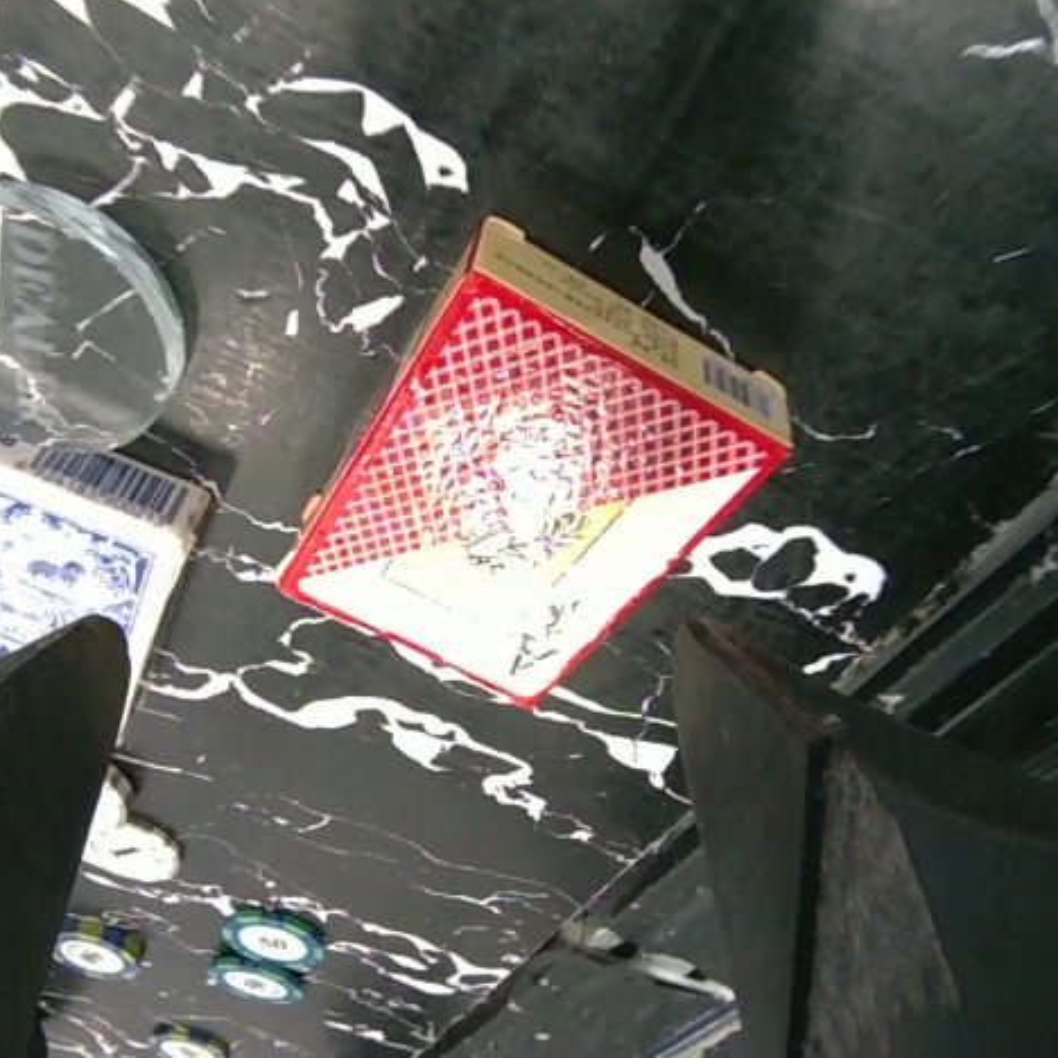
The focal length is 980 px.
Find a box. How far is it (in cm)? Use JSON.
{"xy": [573, 437], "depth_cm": 17.5}
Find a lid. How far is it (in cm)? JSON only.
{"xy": [46, 324], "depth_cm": 19.3}
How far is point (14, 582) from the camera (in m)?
0.23
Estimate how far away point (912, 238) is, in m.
0.16
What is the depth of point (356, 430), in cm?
20.7
